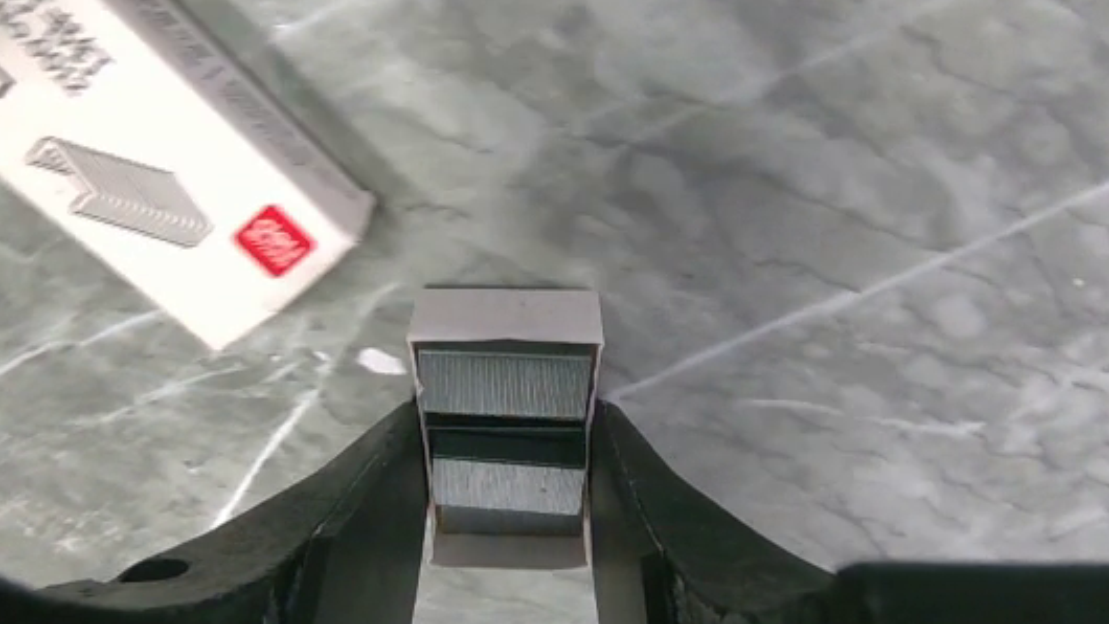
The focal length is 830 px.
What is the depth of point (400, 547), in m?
0.122
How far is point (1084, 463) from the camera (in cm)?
15.5
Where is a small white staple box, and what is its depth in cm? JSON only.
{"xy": [61, 68], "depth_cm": 10.0}
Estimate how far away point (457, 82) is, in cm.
11.7
